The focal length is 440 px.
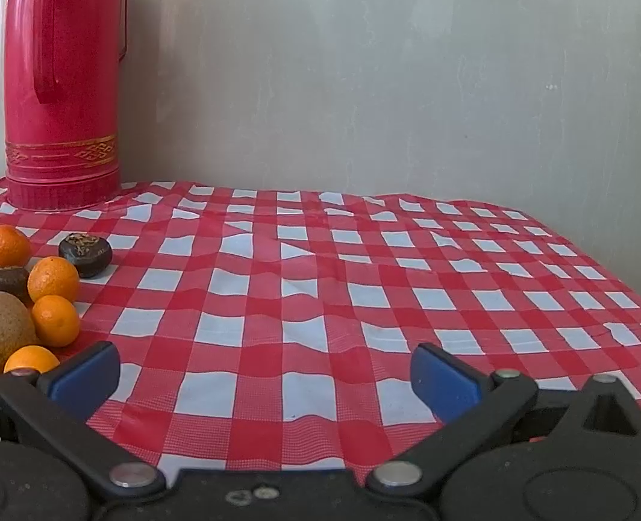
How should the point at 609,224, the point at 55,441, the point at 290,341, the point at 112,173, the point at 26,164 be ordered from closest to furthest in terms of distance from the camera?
1. the point at 55,441
2. the point at 290,341
3. the point at 26,164
4. the point at 112,173
5. the point at 609,224

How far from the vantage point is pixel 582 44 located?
1.894ft

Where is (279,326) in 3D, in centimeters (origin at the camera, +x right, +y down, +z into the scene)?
(-2.7, 4.5, 30.3)

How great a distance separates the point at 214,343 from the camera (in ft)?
0.906

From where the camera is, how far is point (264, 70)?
56.0cm

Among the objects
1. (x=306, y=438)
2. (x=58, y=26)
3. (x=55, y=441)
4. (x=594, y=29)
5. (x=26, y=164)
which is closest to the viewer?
(x=55, y=441)

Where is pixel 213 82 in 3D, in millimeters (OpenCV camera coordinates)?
(-140, -240, 559)

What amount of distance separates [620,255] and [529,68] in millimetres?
414

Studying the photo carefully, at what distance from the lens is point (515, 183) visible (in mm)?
659

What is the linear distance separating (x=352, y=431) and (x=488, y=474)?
0.171m

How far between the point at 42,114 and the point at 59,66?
0.057m

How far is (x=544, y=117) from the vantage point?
621mm

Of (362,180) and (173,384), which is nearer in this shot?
(173,384)

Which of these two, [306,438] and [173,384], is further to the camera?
[173,384]

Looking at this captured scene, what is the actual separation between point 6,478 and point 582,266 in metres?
0.554

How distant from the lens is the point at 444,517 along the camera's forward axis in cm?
5.0

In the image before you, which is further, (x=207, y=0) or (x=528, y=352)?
(x=207, y=0)

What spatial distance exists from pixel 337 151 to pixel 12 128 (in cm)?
42.7

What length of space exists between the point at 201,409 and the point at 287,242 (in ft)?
0.782

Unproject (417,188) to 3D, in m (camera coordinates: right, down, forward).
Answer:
(0.144, -0.105, 0.647)

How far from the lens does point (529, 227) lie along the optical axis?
0.579 metres

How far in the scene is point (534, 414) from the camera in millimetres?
84

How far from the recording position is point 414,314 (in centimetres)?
34.2
